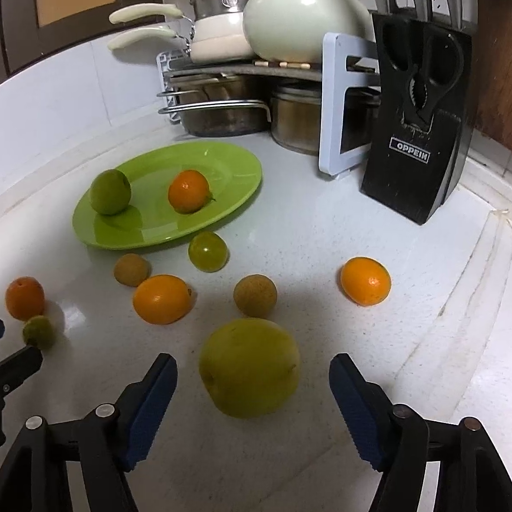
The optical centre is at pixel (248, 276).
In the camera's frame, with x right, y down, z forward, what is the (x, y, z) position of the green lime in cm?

-3.2, -2.3, 19.0

